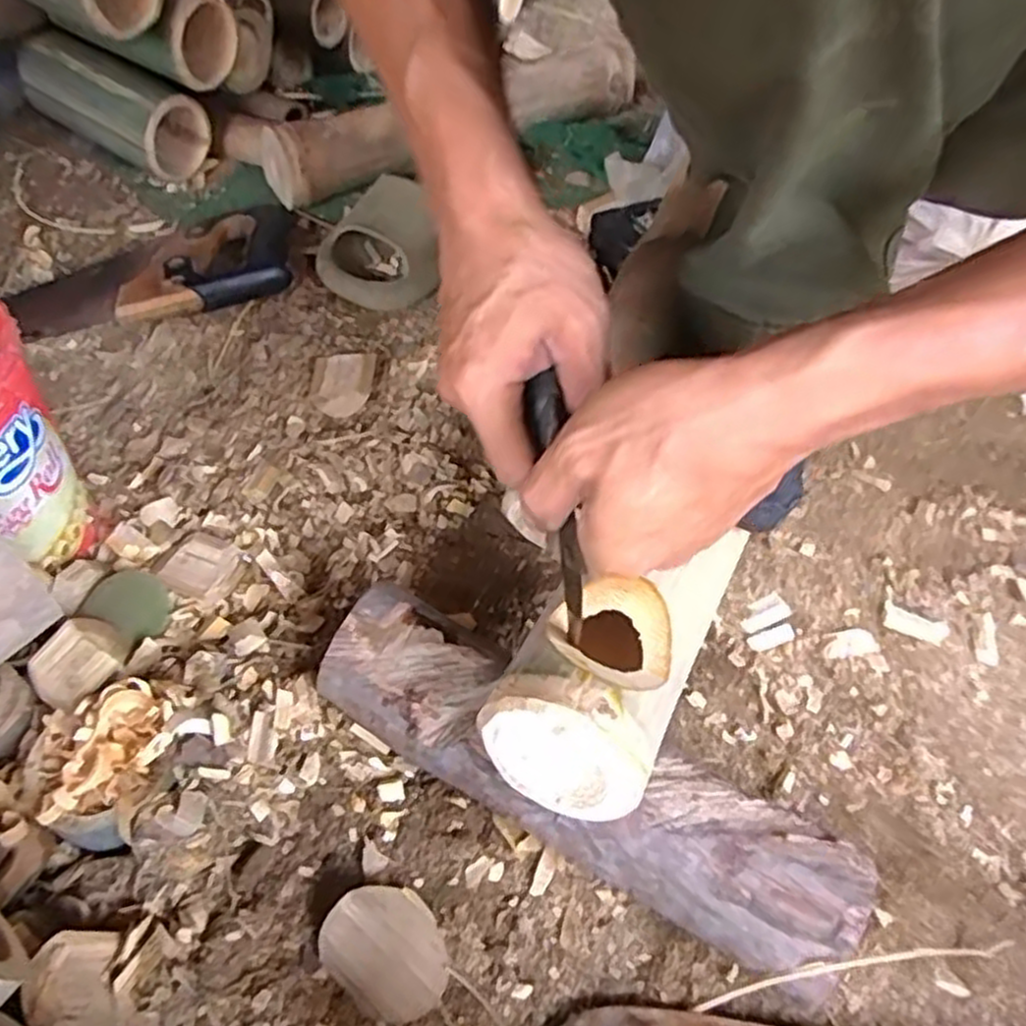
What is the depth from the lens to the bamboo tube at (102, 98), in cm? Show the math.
Edge pixels: (17, 52), (207, 156)
Real span across the view ~ 20.7 cm
Apparent span = sqrt((207 - 17)**2 + (156 - 52)**2) = 217 px
Focal length ~ 780 px
Distance from the camera = focal length * real span / apparent span = 780 * 20.7 / 217 = 74.4 cm
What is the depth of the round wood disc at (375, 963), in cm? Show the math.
Edge pixels: (382, 885), (383, 1022)
Real span across the view ~ 6.4 cm
Apparent span = sqrt((383 - 382)**2 + (1022 - 885)**2) = 137 px
Distance from the camera = focal length * real span / apparent span = 780 * 6.4 / 137 = 36.4 cm
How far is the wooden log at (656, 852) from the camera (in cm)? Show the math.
Edge pixels: (331, 640), (858, 941)
Real span across the view ~ 30.6 cm
Apparent span = sqrt((858 - 331)**2 + (941 - 640)**2) = 607 px
Distance from the camera = focal length * real span / apparent span = 780 * 30.6 / 607 = 39.3 cm
